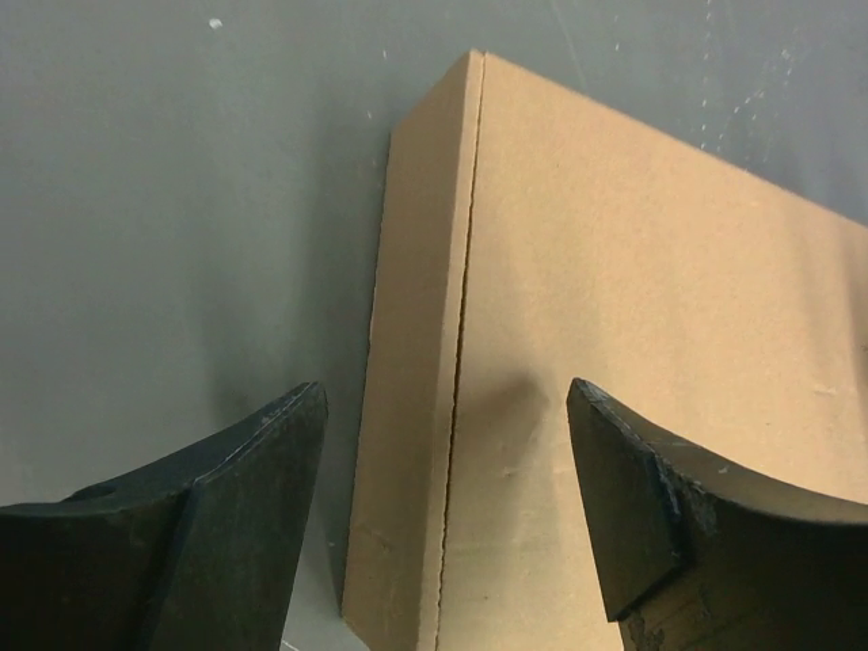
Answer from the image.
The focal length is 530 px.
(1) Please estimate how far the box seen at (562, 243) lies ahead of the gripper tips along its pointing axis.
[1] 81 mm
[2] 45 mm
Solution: [2] 45 mm
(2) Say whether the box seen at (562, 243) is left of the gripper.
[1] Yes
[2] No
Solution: [2] No
